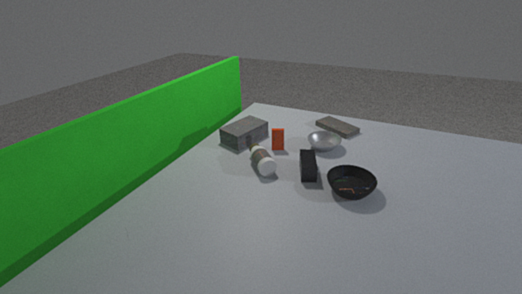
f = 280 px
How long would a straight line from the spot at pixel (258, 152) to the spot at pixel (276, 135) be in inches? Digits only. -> 4
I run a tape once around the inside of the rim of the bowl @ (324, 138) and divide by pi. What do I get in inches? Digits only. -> 3
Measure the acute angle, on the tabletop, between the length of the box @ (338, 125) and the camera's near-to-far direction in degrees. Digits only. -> 35
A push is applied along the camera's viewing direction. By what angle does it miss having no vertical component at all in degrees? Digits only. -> 30
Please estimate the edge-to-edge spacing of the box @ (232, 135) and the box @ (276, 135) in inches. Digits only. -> 2
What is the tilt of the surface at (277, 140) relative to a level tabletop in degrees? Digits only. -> 90
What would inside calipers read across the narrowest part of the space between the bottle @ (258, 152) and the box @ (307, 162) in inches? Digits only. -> 2
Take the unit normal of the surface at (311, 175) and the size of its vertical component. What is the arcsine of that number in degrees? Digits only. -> 0
